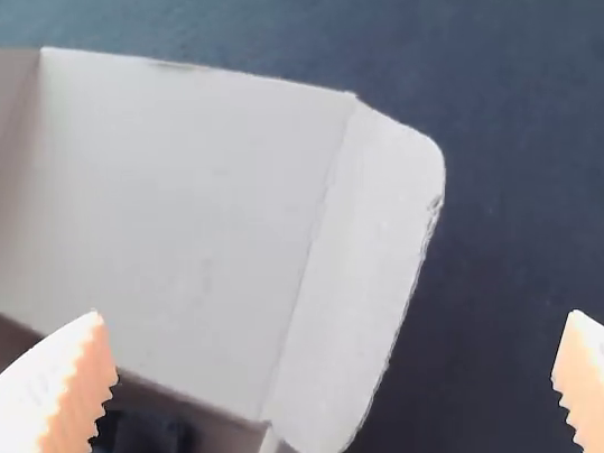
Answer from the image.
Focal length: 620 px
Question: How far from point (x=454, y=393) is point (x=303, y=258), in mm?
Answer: The distance of point (x=303, y=258) from point (x=454, y=393) is about 130 mm.

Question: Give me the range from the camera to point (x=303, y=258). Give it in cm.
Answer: From the lens, point (x=303, y=258) is about 22.5 cm away.

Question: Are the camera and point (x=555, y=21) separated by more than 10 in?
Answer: Yes

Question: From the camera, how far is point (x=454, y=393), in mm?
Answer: The estimated depth of point (x=454, y=393) from the camera is 299 mm.

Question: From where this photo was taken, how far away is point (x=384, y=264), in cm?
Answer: From the lens, point (x=384, y=264) is about 15.5 cm away.

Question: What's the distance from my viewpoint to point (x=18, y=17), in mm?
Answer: Point (x=18, y=17) is at a depth of 475 mm.

